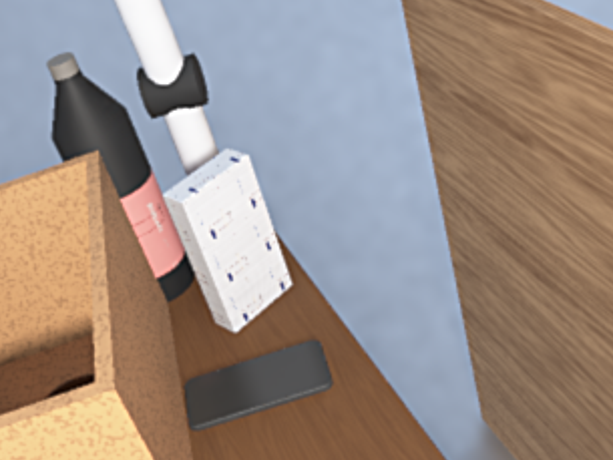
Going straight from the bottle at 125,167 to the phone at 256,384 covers 277 millimetres.
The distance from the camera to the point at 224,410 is 889 millimetres.
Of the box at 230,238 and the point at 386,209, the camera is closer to the box at 230,238.
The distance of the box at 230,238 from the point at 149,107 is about 228 millimetres.
